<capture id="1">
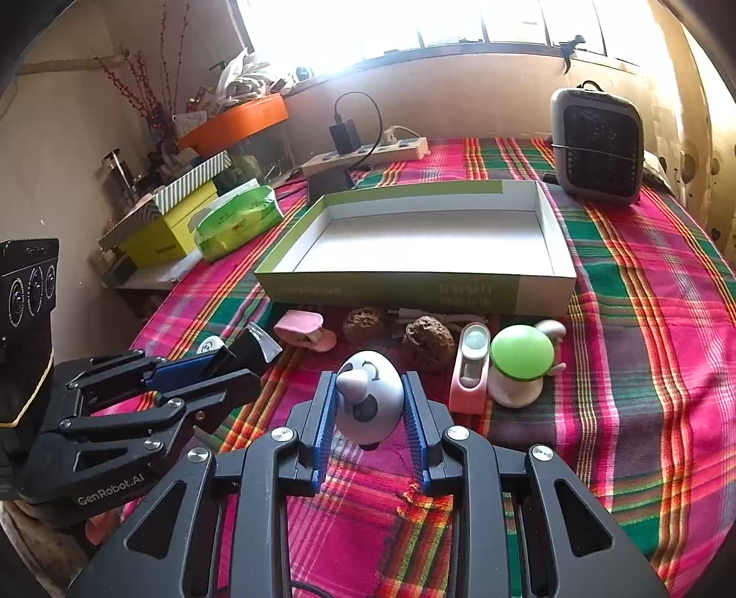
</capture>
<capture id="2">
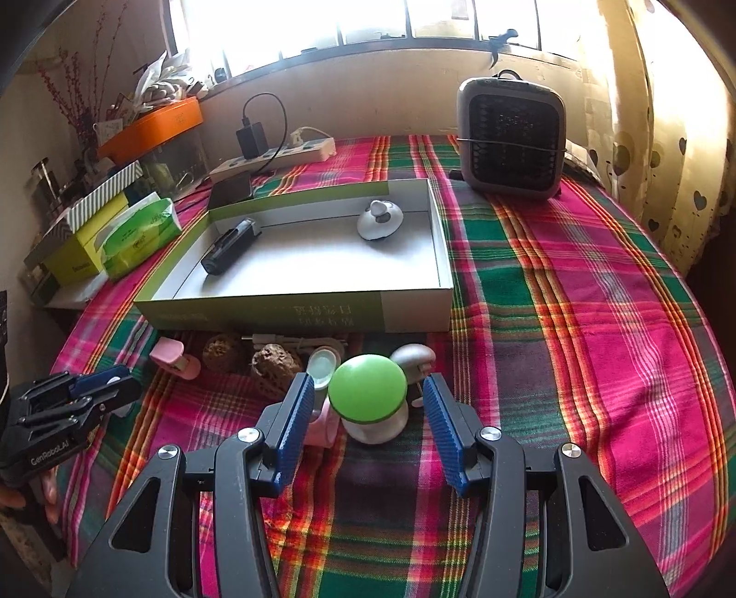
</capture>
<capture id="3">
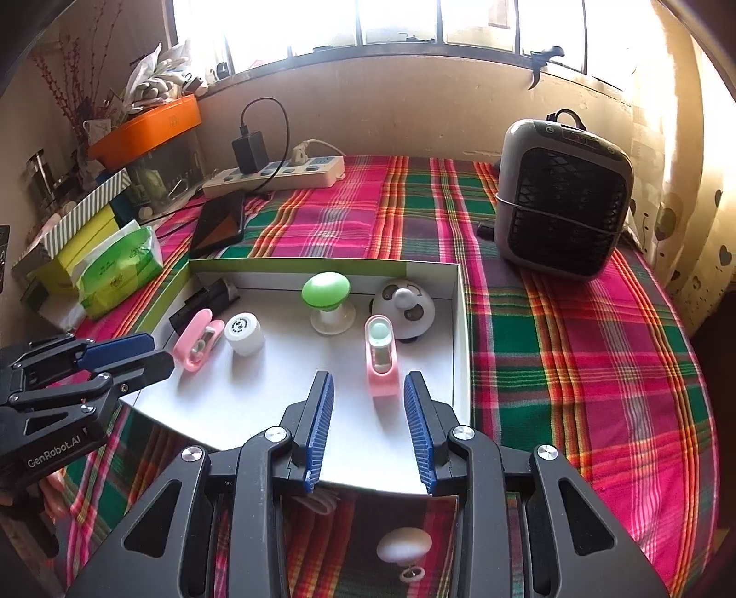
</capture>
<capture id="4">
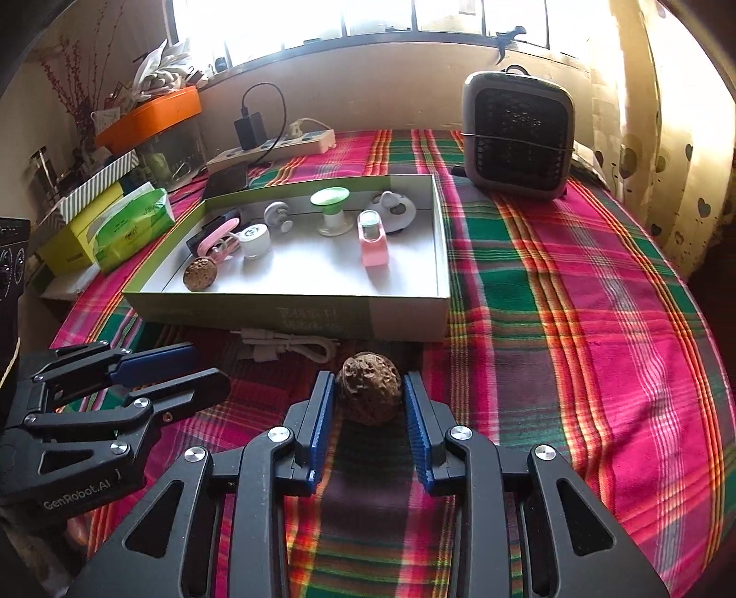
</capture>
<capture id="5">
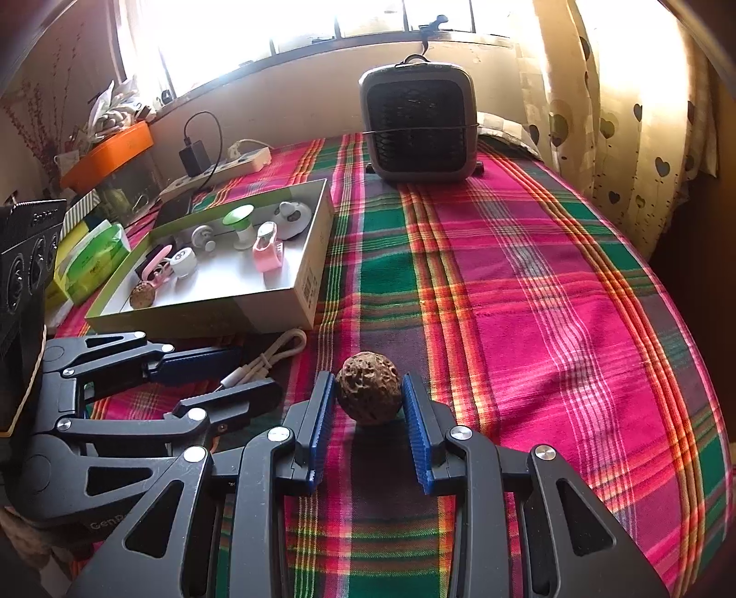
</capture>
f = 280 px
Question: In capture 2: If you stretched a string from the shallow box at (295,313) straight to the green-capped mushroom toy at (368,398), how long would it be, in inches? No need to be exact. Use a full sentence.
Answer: The direct distance between the shallow box at (295,313) and the green-capped mushroom toy at (368,398) works out to 3 inches.

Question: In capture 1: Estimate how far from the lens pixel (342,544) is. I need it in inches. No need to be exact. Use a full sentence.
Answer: The depth of pixel (342,544) is 4 inches.

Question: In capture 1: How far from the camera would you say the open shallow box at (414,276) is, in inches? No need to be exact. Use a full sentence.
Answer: The camera sees the open shallow box at (414,276) at a depth of 7 inches.

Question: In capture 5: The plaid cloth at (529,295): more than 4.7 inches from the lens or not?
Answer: yes

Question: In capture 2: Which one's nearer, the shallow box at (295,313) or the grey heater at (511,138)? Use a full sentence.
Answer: Between the grey heater at (511,138) and the shallow box at (295,313), the nearer to the camera turns out to be the shallow box.

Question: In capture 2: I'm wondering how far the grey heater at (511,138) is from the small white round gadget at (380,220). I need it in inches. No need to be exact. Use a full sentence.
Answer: The 3D distance between the small white round gadget at (380,220) and the grey heater at (511,138) comes to 6 inches.

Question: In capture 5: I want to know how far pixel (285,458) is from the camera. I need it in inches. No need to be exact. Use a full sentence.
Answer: Judging by eye, pixel (285,458) is 3 inches from the camera.

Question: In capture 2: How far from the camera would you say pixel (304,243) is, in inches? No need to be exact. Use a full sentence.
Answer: Pixel (304,243) has a depth from the camera of 10 inches.

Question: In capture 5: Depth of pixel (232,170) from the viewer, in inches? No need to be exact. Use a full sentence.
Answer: Judging by eye, pixel (232,170) is 16 inches from the camera.

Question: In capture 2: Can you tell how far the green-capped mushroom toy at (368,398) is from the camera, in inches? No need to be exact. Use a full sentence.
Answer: Relative to the camera, the green-capped mushroom toy at (368,398) sits at a depth of 4 inches.

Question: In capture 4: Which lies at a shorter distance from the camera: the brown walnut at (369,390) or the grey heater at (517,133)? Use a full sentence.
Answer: Of the brown walnut at (369,390) and the grey heater at (517,133), the one in front from the camera's view is the brown walnut.

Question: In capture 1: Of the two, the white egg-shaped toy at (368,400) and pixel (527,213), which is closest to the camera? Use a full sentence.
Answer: Weighing the white egg-shaped toy at (368,400) against pixel (527,213) for camera distance, the nearer is the white egg-shaped toy at (368,400).

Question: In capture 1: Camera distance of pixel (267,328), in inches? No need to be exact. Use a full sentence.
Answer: Pixel (267,328) sits 9 inches from the camera.

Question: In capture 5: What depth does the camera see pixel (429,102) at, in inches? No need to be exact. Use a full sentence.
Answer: Relative to the camera, pixel (429,102) sits at a depth of 8 inches.

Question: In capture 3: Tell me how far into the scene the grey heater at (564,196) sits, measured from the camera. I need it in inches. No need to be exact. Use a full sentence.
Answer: The depth of the grey heater at (564,196) is 6 inches.

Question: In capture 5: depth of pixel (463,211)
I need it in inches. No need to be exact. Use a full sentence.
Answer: Along the camera's viewing axis, pixel (463,211) is 9 inches out.

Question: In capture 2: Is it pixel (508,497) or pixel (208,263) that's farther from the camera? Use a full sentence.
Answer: As for pixel (508,497) and pixel (208,263), the farther away is pixel (208,263).

